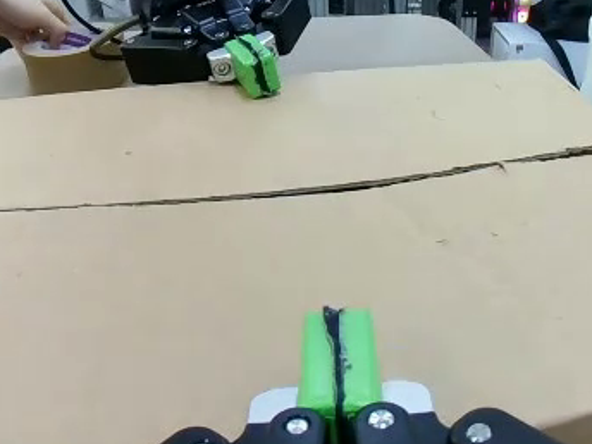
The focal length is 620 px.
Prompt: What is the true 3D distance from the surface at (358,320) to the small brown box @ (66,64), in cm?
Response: 53.2

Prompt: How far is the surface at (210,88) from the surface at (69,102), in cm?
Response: 8.0

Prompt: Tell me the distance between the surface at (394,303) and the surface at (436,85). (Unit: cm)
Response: 18.4

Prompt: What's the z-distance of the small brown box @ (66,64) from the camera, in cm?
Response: 58.2

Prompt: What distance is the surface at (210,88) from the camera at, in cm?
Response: 33.4

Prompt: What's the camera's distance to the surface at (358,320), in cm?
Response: 14.5

